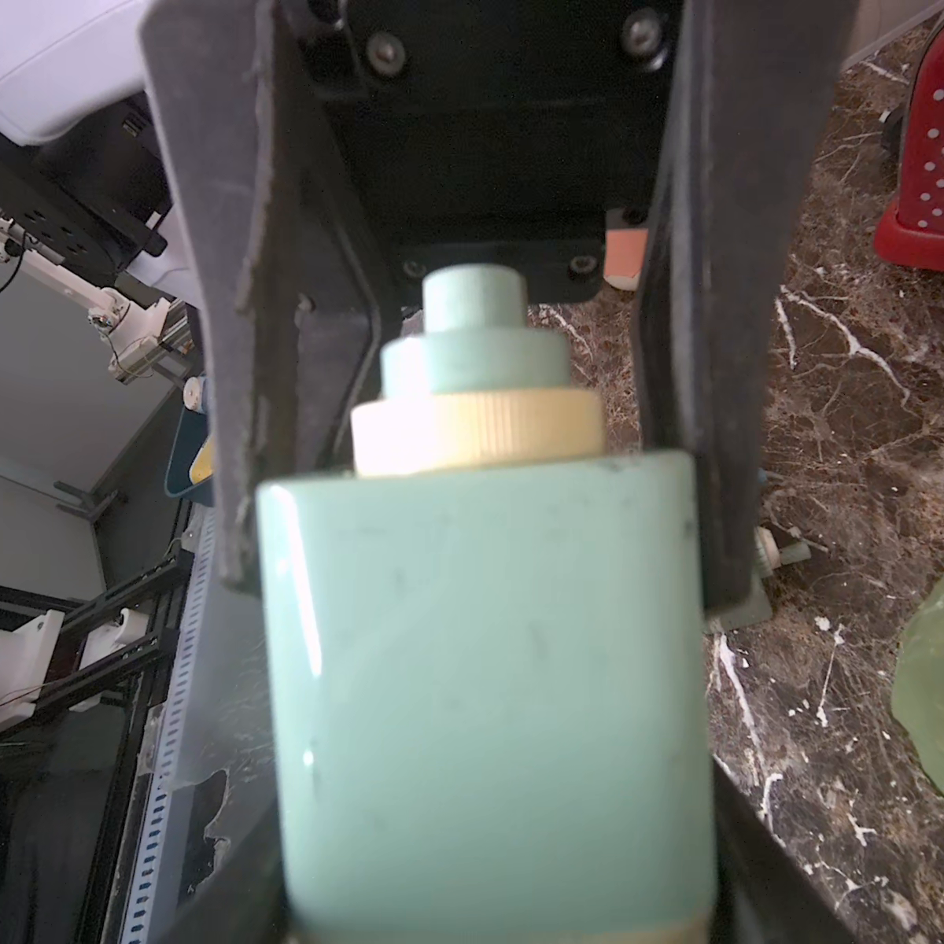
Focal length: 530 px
The sideways and vertical offset from the gripper's axis to the cream collar at 480,425 is 0.3 centimeters to the left and 6.5 centimeters up.
